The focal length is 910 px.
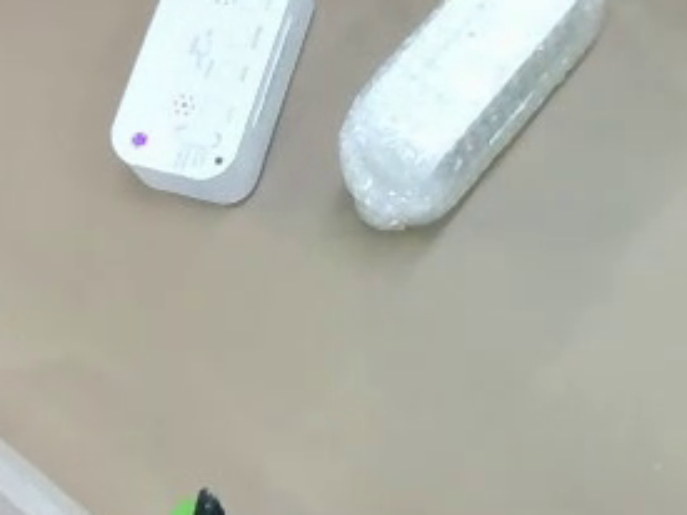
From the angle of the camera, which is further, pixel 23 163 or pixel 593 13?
pixel 23 163

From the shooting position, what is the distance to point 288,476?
0.447 m

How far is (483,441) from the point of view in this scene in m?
0.437

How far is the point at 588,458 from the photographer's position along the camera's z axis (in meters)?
0.427

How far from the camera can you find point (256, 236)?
476 mm

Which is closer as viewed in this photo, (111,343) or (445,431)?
(445,431)

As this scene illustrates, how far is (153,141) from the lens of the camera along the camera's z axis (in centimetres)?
44.5

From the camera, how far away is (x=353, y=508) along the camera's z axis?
1.439ft

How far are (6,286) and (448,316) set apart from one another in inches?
9.77

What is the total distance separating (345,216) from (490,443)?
0.138 m

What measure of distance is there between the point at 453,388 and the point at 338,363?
2.33 inches

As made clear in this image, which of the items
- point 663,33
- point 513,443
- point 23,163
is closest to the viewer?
point 513,443

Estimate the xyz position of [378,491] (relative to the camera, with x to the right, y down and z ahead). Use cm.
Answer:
(1.6, 11.6, 43.9)

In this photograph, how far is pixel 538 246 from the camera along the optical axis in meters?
0.453

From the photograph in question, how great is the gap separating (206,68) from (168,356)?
0.491ft

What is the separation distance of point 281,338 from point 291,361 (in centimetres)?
1.3

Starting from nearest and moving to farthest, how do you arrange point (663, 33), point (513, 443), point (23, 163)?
point (513, 443)
point (663, 33)
point (23, 163)

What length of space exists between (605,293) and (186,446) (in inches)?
9.00

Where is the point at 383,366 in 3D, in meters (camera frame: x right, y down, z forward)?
(0.020, 0.055, 0.452)

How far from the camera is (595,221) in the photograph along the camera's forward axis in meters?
0.452

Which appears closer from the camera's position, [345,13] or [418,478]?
[418,478]

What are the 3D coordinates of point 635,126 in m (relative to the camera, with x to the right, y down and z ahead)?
(0.154, -0.070, 0.459)

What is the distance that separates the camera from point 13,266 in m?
0.494
